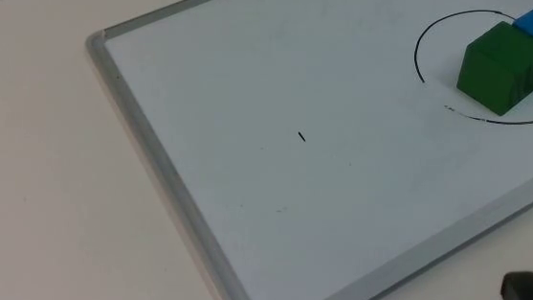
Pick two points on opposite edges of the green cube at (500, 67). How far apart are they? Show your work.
Actual span ~ 6.8 cm
Opposite edges: (479, 101), (523, 32)
Span in the image = sqrt((523 - 479)**2 + (101 - 32)**2) = 82 px
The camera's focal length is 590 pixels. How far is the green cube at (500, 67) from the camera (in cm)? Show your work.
Distance = focal length * actual span / span in the image = 590 * 6.8 / 82 = 48.9 cm
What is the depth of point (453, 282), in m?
0.415
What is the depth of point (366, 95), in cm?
53.4
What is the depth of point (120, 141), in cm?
51.4
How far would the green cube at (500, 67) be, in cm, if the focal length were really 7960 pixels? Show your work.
Distance = focal length * actual span / span in the image = 7960 * 6.8 / 82 = 660.1 cm
